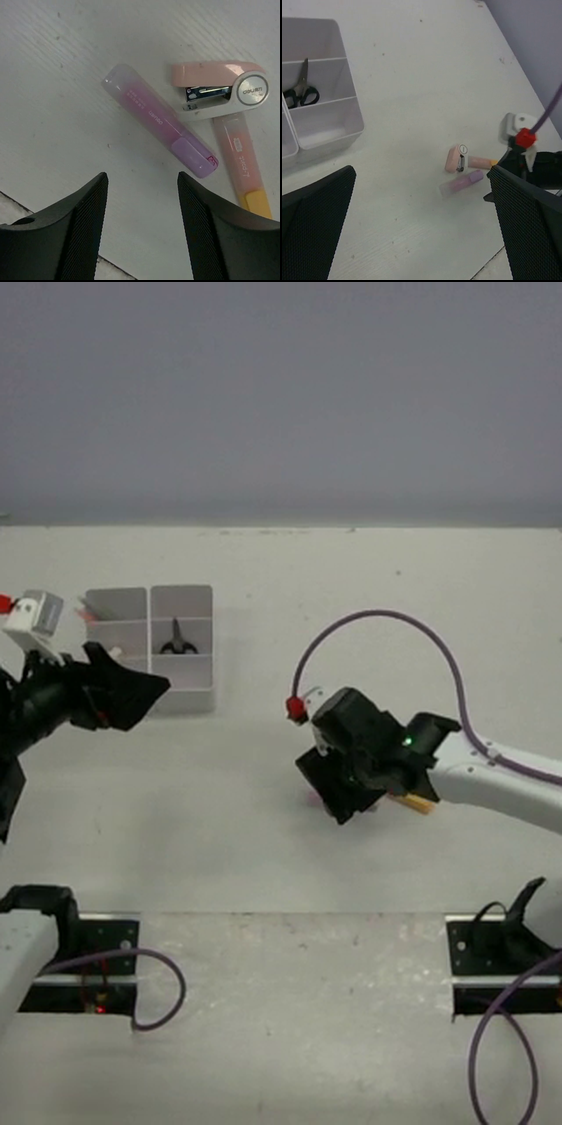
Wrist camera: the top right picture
sideways move needed to align with the pink-orange marker at (480, 161)?
right 12.3 cm

I need to know whether the stapler at (456, 158) is less than 20 cm from the hand's fingertips.
no

teleop check: sideways distance from claw to the purple marker at (462, 183)?
right 7.4 cm

